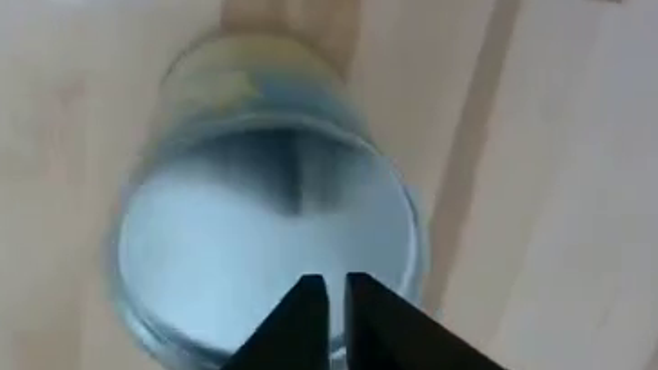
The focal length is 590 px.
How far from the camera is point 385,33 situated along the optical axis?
206 mm

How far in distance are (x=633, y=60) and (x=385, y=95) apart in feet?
0.295

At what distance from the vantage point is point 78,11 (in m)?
0.190

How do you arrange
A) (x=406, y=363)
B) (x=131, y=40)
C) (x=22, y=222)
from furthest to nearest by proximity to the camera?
(x=22, y=222)
(x=131, y=40)
(x=406, y=363)

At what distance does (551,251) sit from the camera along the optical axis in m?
0.251

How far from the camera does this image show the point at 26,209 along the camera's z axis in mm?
216

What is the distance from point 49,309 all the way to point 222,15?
0.141m

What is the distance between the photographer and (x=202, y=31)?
0.198 meters

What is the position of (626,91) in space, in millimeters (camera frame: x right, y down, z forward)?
(108, -34, 225)

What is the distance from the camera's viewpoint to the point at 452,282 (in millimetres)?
252

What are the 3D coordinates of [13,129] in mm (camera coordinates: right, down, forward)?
(-114, -20, 203)

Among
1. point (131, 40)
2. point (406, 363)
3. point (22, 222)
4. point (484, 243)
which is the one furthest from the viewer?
point (484, 243)

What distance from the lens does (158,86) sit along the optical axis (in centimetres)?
20.4

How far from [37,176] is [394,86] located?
0.136 m

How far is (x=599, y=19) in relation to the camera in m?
0.213

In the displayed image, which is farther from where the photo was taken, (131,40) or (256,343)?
(131,40)

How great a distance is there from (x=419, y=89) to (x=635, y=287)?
0.135m

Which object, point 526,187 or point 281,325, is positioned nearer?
point 281,325

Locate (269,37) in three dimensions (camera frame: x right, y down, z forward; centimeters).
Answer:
(-2.1, -5.0, 20.1)

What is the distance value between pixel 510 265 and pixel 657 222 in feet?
0.201

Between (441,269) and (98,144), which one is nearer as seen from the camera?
(98,144)

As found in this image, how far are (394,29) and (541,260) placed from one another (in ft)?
0.384

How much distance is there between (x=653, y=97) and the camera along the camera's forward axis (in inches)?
8.95
